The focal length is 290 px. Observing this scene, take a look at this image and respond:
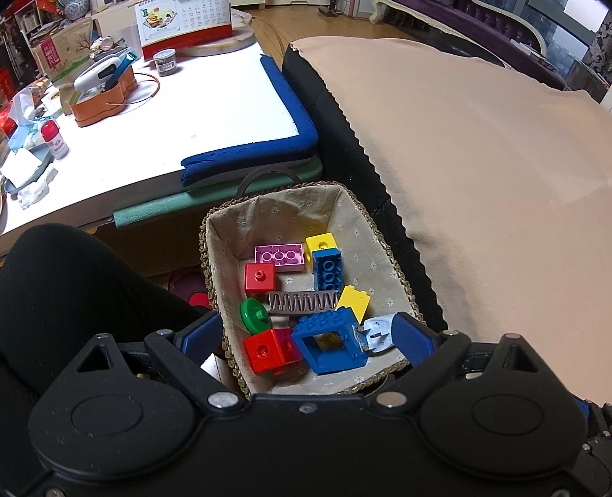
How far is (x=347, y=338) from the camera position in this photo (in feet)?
0.85

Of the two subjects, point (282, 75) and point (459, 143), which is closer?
point (459, 143)

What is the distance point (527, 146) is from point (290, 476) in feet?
1.71

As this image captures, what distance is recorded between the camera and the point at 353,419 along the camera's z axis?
2.14 inches

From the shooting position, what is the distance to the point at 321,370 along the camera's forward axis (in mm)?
284

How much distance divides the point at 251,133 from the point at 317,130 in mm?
107

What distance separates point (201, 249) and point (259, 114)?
289 millimetres

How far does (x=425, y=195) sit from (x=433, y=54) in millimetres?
511

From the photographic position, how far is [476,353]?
83mm

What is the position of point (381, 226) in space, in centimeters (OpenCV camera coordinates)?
(8.7, -2.8, 33.7)

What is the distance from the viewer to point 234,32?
61.6 centimetres

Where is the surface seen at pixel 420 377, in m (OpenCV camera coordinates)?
(0.030, 0.035, 0.068)

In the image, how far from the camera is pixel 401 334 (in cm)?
12.3

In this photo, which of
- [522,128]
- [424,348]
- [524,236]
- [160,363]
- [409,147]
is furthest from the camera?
[522,128]

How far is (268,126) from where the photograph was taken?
0.43 meters

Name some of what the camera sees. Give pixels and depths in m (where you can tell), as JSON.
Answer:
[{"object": "white plug adapter", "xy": [379, 332], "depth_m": 0.271}, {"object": "orange box", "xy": [104, 97], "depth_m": 0.403}, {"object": "white table", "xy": [160, 145], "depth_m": 0.400}, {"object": "desk calendar", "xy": [184, 22], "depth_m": 0.489}, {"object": "small red-capped bottle", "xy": [54, 140]}, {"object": "woven basket", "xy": [209, 267], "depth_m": 0.274}]

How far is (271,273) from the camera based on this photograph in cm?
32.9

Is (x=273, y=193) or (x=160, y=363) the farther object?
(x=273, y=193)
